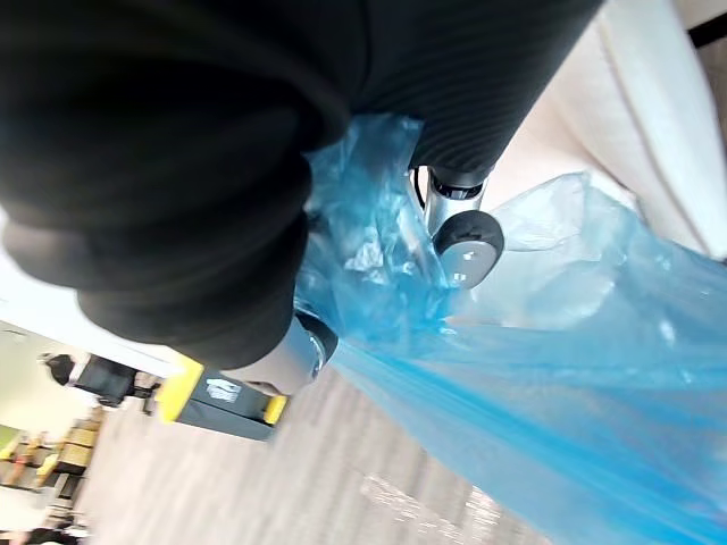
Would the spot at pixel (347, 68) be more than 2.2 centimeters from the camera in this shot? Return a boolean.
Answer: True
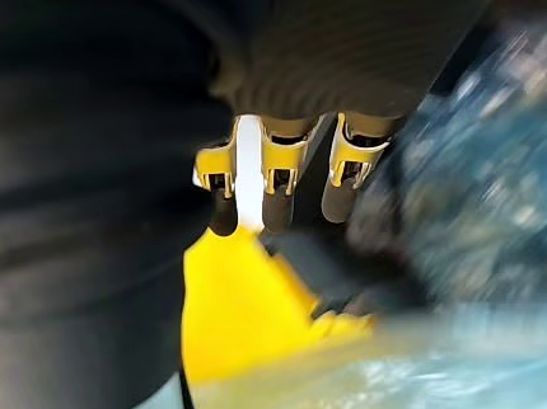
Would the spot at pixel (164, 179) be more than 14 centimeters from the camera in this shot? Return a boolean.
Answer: False
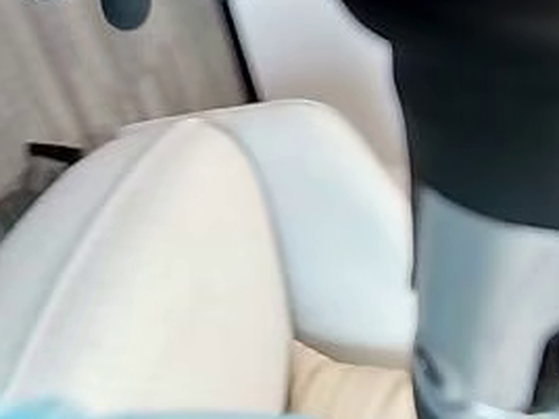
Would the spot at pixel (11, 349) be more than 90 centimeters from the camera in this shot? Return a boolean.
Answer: False
